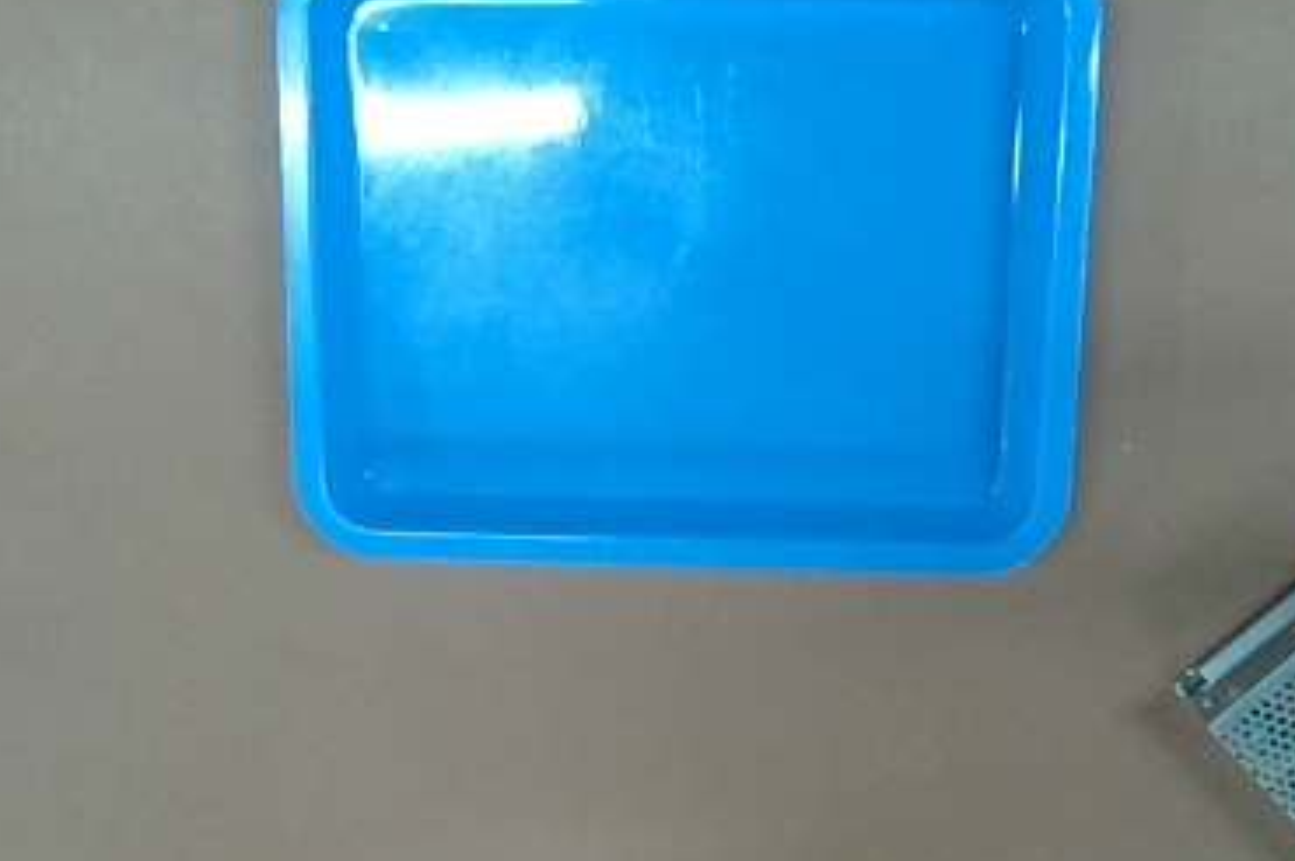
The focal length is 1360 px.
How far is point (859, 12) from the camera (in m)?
0.570
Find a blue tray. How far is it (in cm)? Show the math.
Position in the image: (684, 225)
Opposite edges: (284, 237), (1082, 252)
Apparent size = √((1082 - 284)² + (252 - 237)²) = 798 px
True size ≈ 33.6 cm
Distance from the camera = focal length · true size / apparent size = 1360 · 33.6 / 798 = 57.3 cm
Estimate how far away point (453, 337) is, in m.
0.602
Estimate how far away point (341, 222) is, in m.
0.587
